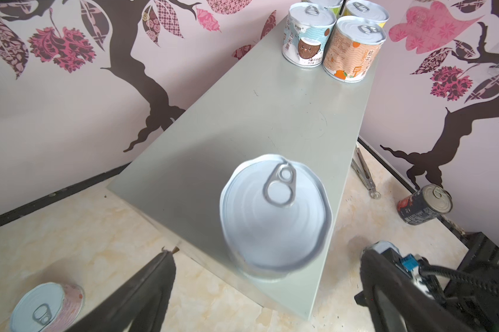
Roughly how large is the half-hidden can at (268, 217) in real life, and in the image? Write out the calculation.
Physical size ≈ 7.2 cm
Opposite edges: (223, 231), (328, 200)
Size in the image = sqrt((328 - 223)^2 + (231 - 200)^2) = 109 px
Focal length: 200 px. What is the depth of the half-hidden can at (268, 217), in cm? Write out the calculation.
Depth = focal length * physical size / size in the image = 200 * 7.2 / 109 = 13.2 cm
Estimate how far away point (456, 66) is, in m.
0.487
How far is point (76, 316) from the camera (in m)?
0.390
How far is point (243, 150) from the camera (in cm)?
22.8
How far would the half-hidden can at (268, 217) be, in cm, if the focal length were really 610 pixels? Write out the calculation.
Depth = focal length * physical size / size in the image = 610 * 7.2 / 109 = 40.3 cm
